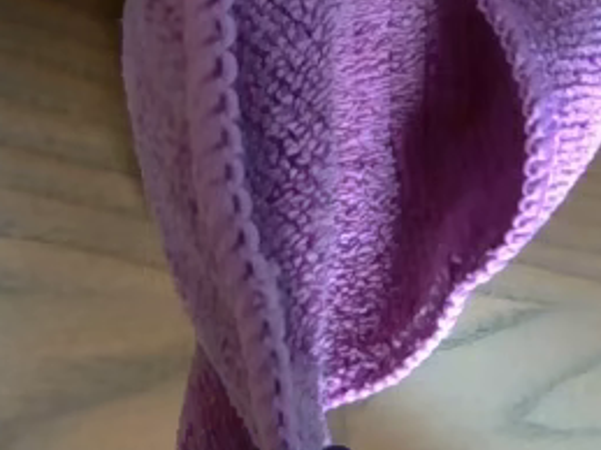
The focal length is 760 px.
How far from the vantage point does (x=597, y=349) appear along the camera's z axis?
0.946 ft

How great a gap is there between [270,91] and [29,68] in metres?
0.040

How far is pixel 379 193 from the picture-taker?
0.449 ft

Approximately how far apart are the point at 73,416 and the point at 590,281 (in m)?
0.180

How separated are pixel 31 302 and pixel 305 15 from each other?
7.4cm

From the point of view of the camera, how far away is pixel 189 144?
0.077 meters

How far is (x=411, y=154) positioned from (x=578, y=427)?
0.217 metres

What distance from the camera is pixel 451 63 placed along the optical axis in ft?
0.460

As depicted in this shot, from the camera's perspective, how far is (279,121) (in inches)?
4.69

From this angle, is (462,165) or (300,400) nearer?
(300,400)

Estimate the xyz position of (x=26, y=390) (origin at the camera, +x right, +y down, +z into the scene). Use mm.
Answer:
(-55, 33, 151)

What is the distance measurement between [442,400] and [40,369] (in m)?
0.135

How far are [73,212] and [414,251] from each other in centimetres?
6.3

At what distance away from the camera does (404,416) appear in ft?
0.764

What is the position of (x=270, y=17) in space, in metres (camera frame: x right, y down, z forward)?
(-0.005, -0.033, 0.118)

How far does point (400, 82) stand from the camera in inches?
5.39

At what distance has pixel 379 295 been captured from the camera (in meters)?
0.138

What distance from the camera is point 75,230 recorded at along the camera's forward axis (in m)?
0.141

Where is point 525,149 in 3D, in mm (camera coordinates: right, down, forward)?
(39, -13, 130)
